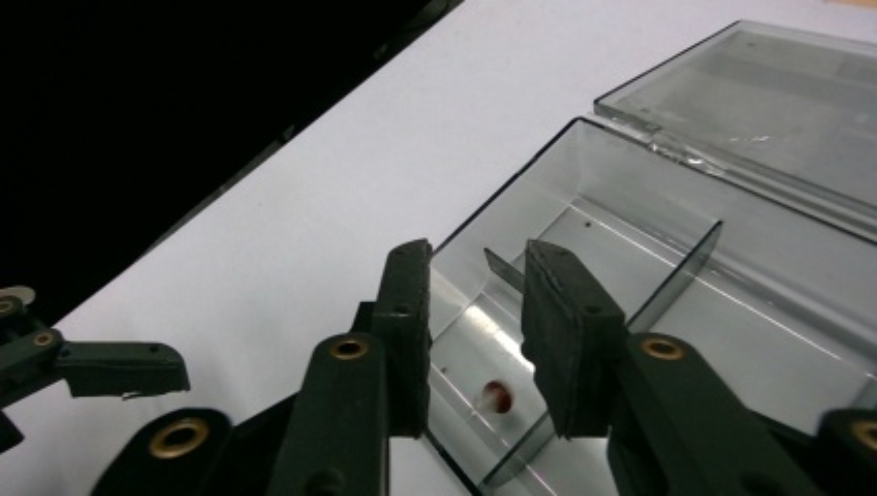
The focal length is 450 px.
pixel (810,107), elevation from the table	2 cm.
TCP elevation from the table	8 cm.
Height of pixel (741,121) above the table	3 cm.
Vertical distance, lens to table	17 cm.
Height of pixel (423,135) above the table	0 cm.
